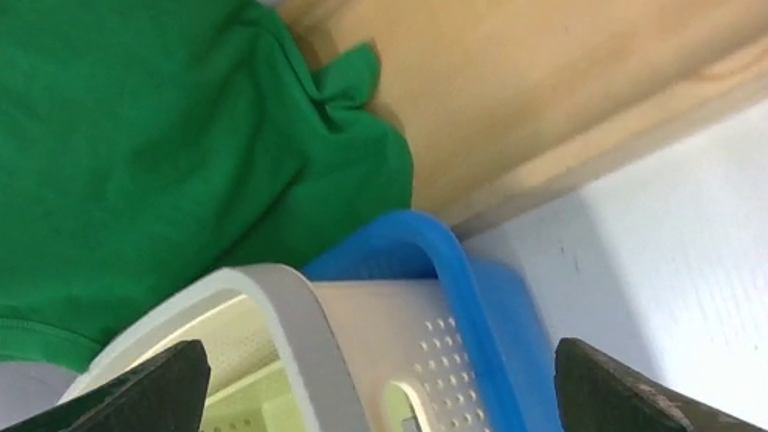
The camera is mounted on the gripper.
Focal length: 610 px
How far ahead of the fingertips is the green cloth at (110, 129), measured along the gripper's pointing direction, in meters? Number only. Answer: 0.236
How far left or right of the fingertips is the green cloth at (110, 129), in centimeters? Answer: left by 17.2
